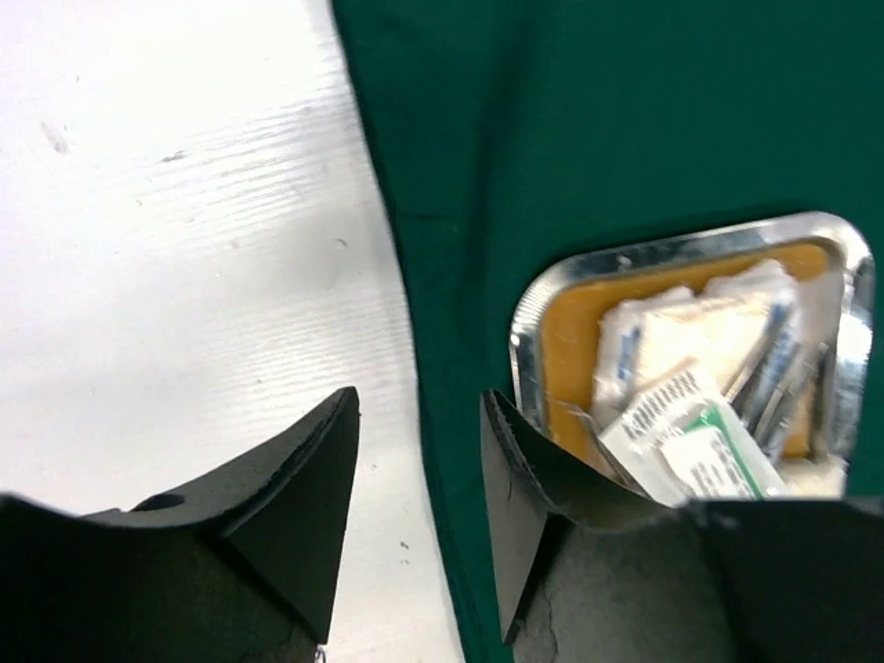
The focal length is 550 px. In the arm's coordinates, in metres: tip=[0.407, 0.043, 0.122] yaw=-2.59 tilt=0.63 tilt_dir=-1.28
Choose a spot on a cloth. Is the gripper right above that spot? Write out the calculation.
Cloth: at (542, 131)
Spot straight below the gripper: (390, 314)
Offset right in the image: about 0.064 m
Offset up in the image: about 0.078 m
Image right, in the arm's axes = (cos(yaw), sin(yaw)) = (cos(-2.59), sin(-2.59)) = (-0.852, -0.524)
Image up, in the arm's axes = (-sin(yaw), cos(yaw)) = (0.524, -0.852)
Move = offset right * image right + offset up * image up = 0.064 * (-0.852, -0.524) + 0.078 * (0.524, -0.852) = (-0.014, -0.100) m
Target = tip + move = (0.407, 0.043) + (-0.014, -0.100) = (0.393, -0.057) m
Distance to move = sqrt((-0.014)^2 + (-0.100)^2) = 0.101 m
Lined up (within 0.02 m)? 0.101 >= 0.02, so no
